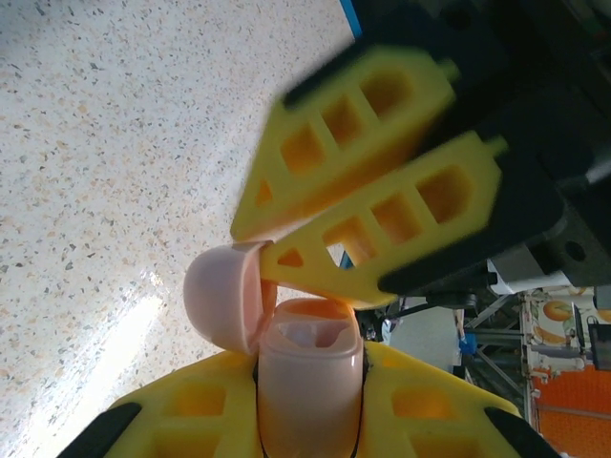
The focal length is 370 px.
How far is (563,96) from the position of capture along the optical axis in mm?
73

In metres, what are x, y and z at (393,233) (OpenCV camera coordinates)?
(0.020, 0.001, 0.085)

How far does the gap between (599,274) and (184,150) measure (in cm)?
23.2

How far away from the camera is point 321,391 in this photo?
6.7 cm

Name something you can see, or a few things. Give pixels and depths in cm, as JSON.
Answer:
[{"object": "pale pink charging case", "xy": [311, 381], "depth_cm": 6.6}, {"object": "bench", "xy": [115, 143], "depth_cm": 21.1}]

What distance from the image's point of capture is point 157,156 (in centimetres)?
23.3

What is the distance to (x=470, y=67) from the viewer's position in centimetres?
7.9

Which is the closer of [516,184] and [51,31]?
[516,184]

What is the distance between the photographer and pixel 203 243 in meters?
0.26

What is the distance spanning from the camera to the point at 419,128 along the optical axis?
0.08 meters

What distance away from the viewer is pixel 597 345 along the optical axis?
2.65m

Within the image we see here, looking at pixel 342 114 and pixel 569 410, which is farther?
pixel 569 410

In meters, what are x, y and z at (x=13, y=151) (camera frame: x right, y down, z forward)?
(-0.134, -0.035, 0.169)

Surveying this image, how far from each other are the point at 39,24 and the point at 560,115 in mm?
228

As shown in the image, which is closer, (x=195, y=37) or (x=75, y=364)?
(x=75, y=364)

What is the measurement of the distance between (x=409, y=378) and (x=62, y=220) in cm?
18.2

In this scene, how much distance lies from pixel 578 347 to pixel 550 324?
27.8cm

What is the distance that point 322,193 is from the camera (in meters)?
0.09
